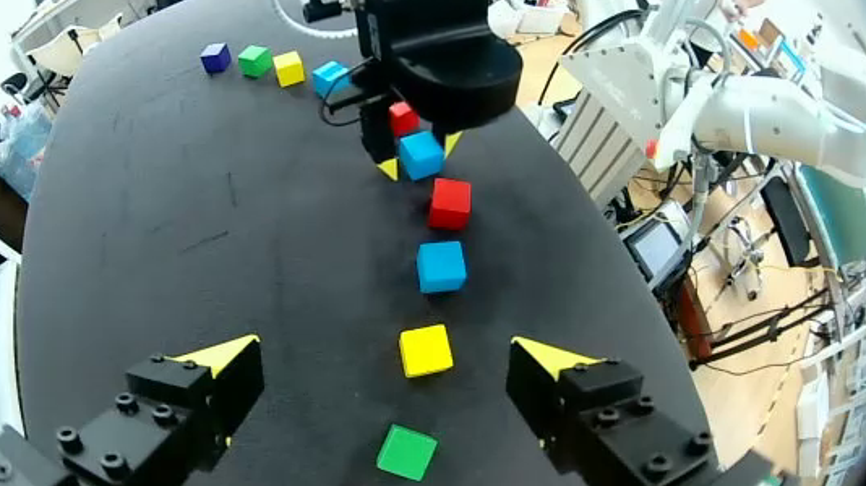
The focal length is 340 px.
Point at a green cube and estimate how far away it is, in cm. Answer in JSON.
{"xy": [406, 452], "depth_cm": 17.9}
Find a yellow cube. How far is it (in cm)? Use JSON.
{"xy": [424, 347], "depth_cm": 21.4}
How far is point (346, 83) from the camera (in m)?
0.22
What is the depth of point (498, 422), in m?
0.21
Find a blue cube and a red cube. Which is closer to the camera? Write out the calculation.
Blue cube: at (441, 263), depth ≈ 24.4 cm
Red cube: at (453, 195), depth ≈ 27.4 cm
Comparison: 24.4 < 27.4
Answer: blue cube
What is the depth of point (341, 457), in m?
0.20
